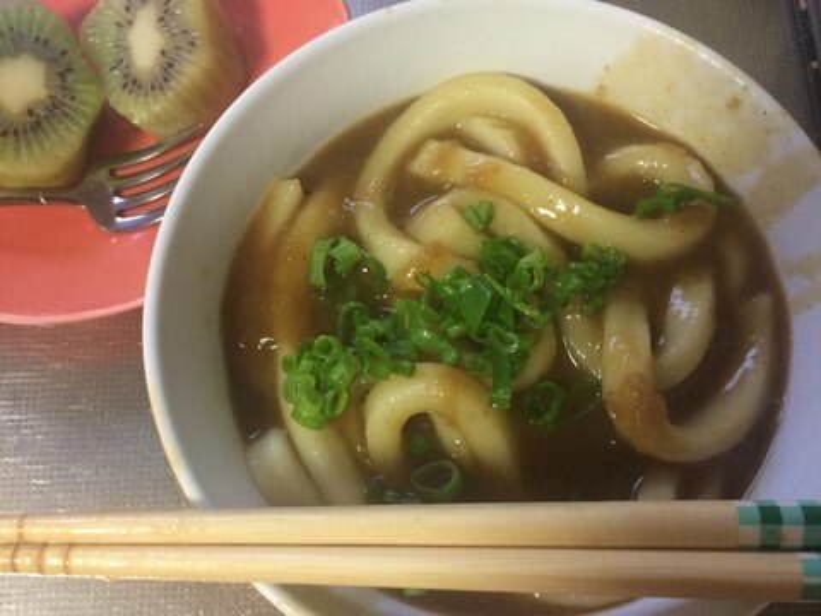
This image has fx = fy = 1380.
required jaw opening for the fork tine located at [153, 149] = 4 mm
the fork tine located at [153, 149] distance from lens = 392 mm
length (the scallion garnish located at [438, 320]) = 79 mm
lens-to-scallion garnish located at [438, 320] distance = 309 mm
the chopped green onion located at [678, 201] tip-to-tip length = 22 mm
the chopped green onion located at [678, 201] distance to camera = 328 mm
